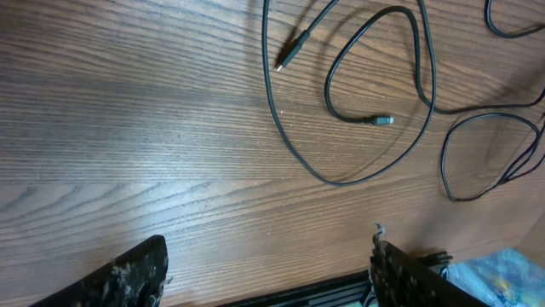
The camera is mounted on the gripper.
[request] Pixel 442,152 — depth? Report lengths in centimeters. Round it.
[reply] 43 cm
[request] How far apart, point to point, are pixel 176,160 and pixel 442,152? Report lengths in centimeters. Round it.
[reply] 39 cm
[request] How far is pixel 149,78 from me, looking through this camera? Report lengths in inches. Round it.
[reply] 8 in
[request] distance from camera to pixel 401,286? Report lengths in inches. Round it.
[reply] 3 in
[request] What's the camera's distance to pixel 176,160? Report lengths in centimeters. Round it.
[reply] 25 cm
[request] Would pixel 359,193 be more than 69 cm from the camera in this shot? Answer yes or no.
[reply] no
